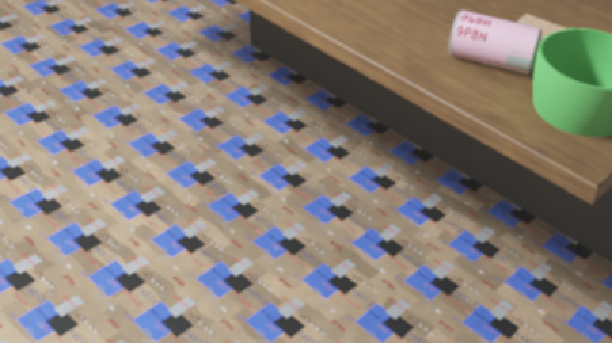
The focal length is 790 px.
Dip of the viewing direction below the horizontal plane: 41 deg
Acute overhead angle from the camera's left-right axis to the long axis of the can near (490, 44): 22 deg
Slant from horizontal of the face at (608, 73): 81 deg
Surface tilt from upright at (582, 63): 8 deg
